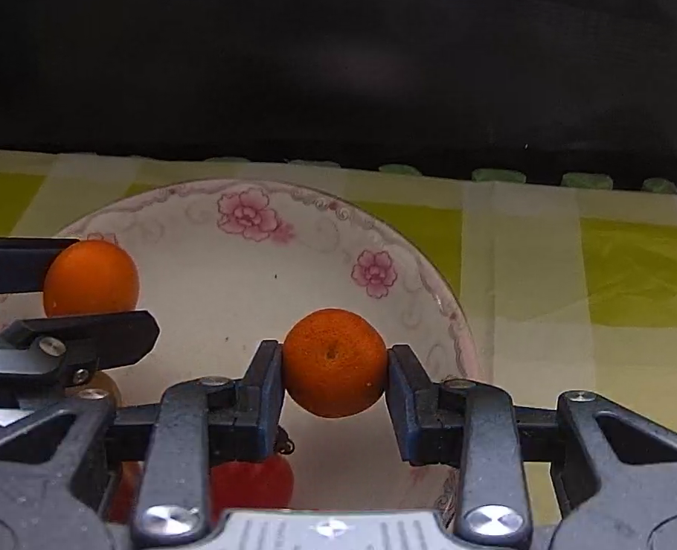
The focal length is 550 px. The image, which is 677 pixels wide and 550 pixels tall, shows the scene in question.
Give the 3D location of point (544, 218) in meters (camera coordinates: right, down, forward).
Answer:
(0.095, -0.025, 0.242)

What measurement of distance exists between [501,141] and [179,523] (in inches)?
9.35

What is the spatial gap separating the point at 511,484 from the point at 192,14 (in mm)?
224

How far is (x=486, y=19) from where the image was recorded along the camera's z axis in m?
0.204

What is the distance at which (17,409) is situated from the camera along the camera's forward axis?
0.101m

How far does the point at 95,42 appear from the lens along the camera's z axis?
0.231 meters

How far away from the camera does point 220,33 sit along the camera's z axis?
0.735 feet

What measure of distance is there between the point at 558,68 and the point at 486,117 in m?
0.042

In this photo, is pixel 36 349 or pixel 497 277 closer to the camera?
pixel 36 349

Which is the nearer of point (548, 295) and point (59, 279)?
point (59, 279)

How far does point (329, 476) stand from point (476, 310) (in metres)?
0.090

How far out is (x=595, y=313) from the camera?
0.211 m

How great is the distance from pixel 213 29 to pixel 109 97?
74 millimetres

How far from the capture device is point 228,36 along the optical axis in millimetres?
225

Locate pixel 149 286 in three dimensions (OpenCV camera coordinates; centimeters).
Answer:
(-7.7, 0.6, 21.9)

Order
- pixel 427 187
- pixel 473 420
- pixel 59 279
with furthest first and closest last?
pixel 427 187
pixel 59 279
pixel 473 420

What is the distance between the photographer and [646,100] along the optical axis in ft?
0.725

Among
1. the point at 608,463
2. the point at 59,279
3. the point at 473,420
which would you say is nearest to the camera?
the point at 608,463

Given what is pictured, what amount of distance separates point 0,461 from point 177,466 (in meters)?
0.025

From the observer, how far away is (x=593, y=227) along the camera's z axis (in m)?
0.236

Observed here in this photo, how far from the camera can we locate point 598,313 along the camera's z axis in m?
0.210

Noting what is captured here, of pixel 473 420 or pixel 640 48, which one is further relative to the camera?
pixel 640 48

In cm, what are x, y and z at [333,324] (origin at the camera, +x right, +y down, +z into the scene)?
(-0.1, 1.2, 13.9)
